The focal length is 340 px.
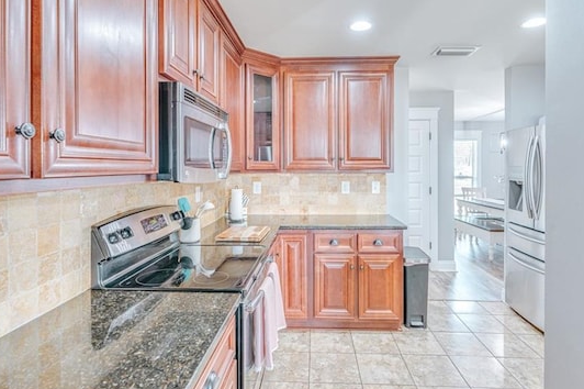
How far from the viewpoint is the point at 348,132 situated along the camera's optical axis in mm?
3108

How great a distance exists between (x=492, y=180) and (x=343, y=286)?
21.6 ft

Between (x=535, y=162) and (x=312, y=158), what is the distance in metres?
1.89

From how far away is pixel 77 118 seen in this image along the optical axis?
84cm

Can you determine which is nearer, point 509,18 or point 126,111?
point 126,111

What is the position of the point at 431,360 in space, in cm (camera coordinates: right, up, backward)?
(100, -118, -244)

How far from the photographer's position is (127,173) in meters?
1.09

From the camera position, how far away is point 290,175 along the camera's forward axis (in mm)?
3409

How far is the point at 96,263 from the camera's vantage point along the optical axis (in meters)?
1.37

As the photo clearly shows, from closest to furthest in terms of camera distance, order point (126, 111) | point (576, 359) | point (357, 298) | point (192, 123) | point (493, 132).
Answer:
point (576, 359) < point (126, 111) < point (192, 123) < point (357, 298) < point (493, 132)

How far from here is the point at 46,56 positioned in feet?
2.40

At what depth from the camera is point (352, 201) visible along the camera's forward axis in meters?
3.40

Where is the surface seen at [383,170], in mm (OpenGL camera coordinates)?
(853, 222, -3109)

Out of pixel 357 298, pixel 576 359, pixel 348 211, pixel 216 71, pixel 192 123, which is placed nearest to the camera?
pixel 576 359

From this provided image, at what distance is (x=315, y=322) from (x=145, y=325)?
2099 millimetres

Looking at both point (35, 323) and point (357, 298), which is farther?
point (357, 298)

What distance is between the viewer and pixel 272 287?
1943 mm

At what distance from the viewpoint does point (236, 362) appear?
1.36 meters

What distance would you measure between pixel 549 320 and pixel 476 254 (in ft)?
16.5

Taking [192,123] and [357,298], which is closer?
[192,123]

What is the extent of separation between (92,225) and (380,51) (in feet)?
8.42

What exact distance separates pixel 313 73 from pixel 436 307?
2.58 meters

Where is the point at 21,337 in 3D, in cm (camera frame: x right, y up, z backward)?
(-76, -40, -100)
